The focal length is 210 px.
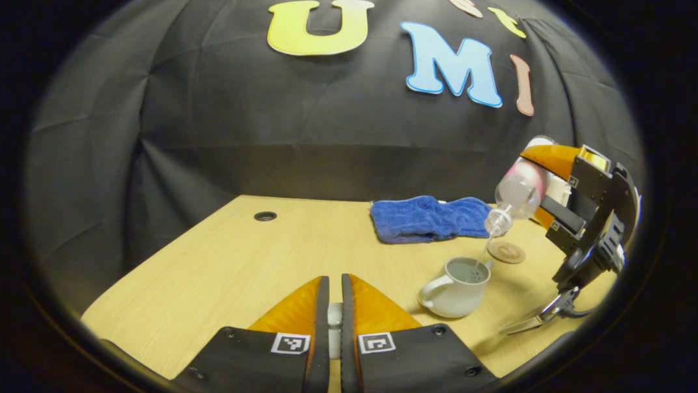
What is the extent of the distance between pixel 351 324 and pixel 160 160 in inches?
31.01

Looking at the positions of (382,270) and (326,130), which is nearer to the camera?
(382,270)

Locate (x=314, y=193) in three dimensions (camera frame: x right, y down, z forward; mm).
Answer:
(-106, -11, 636)

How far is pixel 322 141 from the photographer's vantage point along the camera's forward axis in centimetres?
56.7

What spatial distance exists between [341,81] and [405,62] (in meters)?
0.219

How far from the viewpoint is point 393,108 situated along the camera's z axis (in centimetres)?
54.8

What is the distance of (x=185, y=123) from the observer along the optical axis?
468mm

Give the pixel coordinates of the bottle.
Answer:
(515, 191)

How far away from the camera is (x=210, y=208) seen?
619 millimetres

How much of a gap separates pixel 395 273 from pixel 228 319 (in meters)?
0.257

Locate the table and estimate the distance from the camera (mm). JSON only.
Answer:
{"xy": [229, 260], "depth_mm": 291}

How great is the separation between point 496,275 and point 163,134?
984mm

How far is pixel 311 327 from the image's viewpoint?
7.7 centimetres

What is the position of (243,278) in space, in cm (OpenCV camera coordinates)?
(-15.0, 14.0, 25.4)

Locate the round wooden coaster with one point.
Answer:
[507,251]

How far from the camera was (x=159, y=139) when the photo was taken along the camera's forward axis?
45.6 cm

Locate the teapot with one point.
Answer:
(456, 278)

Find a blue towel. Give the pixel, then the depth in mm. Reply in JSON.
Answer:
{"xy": [430, 219], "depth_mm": 444}

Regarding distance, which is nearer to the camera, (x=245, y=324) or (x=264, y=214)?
(x=245, y=324)

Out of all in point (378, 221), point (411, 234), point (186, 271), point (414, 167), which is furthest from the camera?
point (414, 167)

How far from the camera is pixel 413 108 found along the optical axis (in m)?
0.550

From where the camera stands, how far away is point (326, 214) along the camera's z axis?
548 millimetres
